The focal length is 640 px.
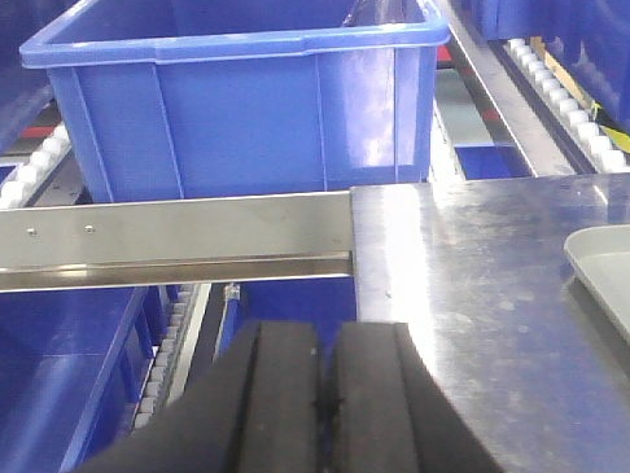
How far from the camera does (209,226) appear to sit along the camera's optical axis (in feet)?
2.002

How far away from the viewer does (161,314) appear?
4.219ft

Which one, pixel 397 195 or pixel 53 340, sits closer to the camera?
pixel 397 195

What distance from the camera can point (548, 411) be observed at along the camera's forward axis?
0.309 meters

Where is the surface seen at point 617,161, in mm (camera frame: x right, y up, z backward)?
(301, 75, -642)

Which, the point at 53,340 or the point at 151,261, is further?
the point at 53,340

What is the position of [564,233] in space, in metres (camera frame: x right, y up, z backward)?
(0.176, 0.002, -0.456)

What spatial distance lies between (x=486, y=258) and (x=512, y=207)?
0.272 ft

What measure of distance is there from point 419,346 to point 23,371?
1084 mm

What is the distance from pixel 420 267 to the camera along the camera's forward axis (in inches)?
16.98

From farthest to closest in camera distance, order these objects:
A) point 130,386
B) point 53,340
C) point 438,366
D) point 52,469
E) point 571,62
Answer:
point 53,340
point 130,386
point 52,469
point 571,62
point 438,366

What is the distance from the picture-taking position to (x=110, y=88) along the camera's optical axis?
1.770ft

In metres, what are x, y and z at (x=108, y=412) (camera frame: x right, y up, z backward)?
(-0.330, -0.281, -1.031)

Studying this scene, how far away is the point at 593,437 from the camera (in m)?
0.293

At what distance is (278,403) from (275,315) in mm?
1146

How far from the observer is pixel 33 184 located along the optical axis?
0.712 metres

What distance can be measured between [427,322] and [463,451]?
29.7cm

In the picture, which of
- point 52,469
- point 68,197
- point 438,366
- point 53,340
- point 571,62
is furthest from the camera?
point 53,340

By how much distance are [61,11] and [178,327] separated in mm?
655

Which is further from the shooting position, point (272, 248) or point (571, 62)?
point (571, 62)

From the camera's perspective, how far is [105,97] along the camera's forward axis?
1.786 feet

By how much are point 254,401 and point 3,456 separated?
3.683 ft

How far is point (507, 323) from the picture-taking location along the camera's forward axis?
0.369 meters
